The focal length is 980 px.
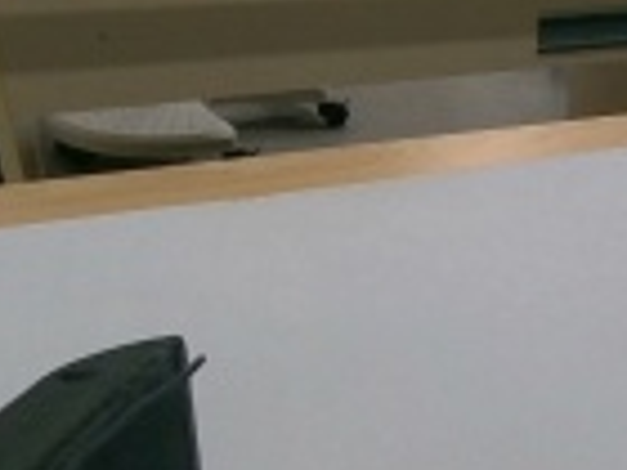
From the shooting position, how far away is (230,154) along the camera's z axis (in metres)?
2.02

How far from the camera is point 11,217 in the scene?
0.45 m

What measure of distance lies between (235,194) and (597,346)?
0.22m

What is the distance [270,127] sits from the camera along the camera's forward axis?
2.20 meters

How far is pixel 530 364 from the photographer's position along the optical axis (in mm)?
288

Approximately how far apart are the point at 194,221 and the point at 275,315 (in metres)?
0.08

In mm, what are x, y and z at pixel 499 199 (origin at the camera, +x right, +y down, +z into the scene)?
(77, -15, 399)

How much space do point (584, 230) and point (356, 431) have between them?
150 mm

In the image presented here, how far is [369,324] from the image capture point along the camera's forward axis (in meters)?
0.32

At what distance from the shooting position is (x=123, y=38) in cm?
143.3

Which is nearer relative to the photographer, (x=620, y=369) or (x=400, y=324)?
(x=620, y=369)

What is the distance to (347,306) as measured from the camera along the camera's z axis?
0.33 m

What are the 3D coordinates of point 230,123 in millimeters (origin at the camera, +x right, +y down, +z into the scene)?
(-163, -235, 2203)

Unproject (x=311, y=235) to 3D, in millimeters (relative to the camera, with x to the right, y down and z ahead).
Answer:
(1, 0, 379)

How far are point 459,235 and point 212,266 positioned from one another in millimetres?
91

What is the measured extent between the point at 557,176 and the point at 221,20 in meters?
1.09

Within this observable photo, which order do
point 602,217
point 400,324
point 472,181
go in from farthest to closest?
point 472,181, point 602,217, point 400,324

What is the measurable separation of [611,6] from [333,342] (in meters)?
1.39

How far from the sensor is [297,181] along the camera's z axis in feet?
1.56

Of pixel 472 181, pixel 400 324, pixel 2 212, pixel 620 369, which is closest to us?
pixel 620 369

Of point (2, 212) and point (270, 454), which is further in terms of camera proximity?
point (2, 212)

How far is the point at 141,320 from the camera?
32.9cm
